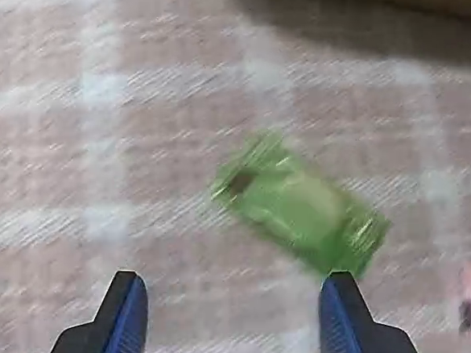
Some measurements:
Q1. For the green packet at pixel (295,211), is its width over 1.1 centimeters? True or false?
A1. True

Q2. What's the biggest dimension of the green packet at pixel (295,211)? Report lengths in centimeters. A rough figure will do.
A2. I'd say 5 centimeters.

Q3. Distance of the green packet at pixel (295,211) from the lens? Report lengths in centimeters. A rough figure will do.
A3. That's 13 centimeters.

